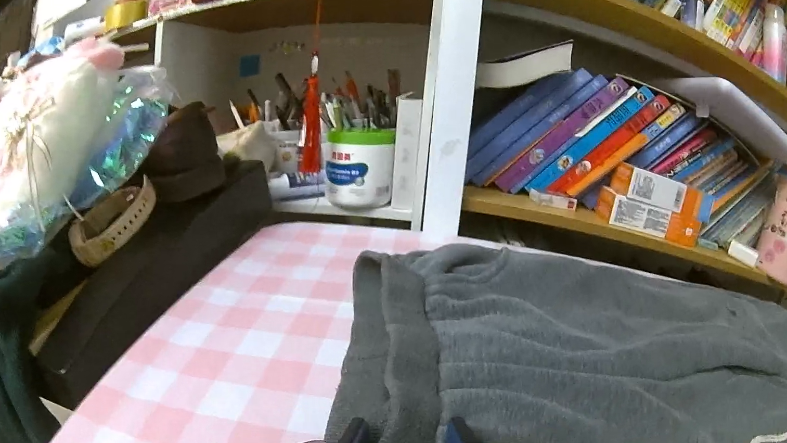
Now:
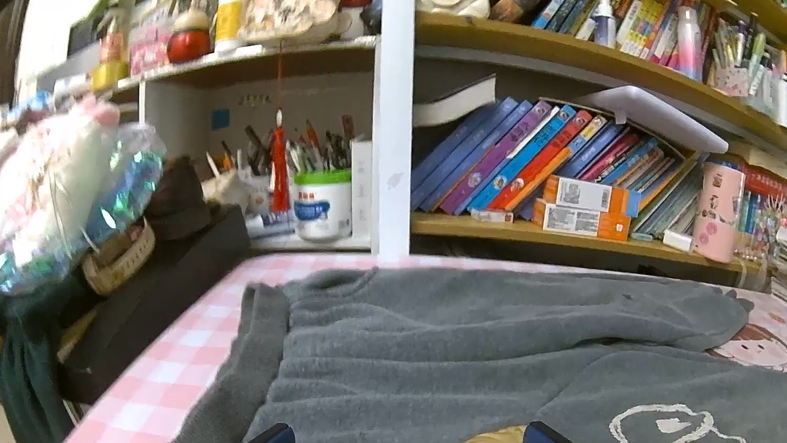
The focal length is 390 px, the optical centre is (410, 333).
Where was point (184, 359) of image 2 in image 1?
[175, 366]
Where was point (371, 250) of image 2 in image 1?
[412, 225]
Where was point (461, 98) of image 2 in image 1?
[531, 62]
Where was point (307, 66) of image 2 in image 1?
[351, 12]
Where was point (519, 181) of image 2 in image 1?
[586, 164]
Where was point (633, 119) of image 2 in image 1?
[714, 115]
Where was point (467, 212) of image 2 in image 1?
[525, 192]
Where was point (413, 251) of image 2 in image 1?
[461, 231]
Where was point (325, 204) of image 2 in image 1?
[363, 167]
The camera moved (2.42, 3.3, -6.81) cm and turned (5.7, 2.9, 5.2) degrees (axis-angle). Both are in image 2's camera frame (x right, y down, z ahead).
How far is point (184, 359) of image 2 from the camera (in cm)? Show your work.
Same point in image 1: (175, 366)
Lens distortion: too large to triangulate
Depth by eye ≈ 26.0 cm
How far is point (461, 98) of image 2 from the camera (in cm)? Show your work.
Same point in image 1: (531, 62)
Lens distortion: too large to triangulate
Depth by eye ≈ 44.6 cm
